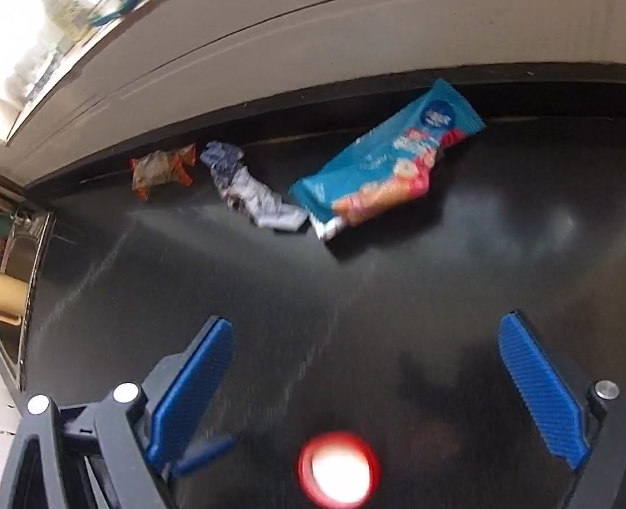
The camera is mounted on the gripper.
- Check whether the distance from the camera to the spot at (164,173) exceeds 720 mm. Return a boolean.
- False
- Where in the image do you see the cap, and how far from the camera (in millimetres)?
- (340,472), 198 mm
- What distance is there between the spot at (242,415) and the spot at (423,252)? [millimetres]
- 182 mm
